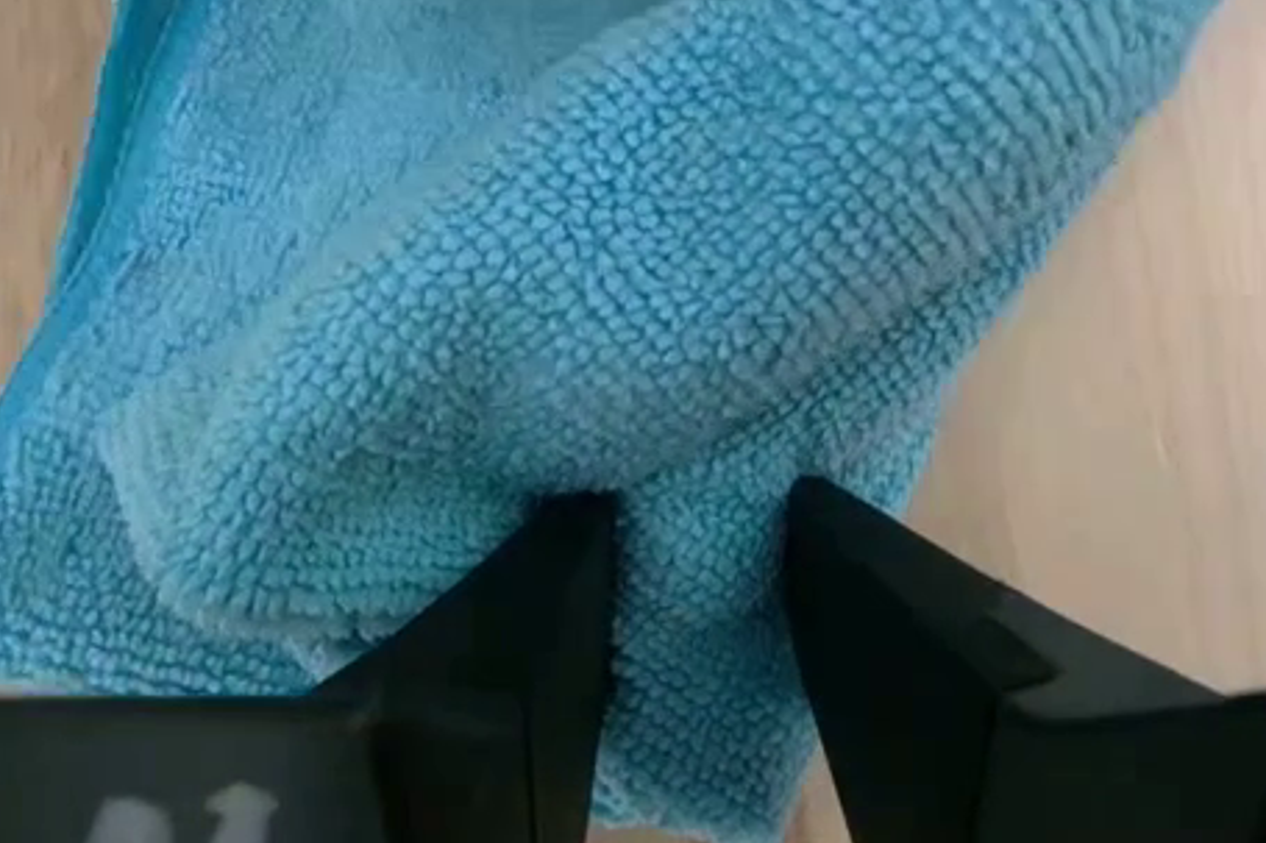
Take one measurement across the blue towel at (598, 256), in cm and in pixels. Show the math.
Actual span: about 11.3 cm
Endpoints: (101, 97), (955, 371)
Span in pixels = sqrt((955 - 101)^2 + (371 - 97)^2) = 897 px
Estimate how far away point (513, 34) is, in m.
0.117
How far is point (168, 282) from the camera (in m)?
0.110
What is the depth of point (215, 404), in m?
0.094
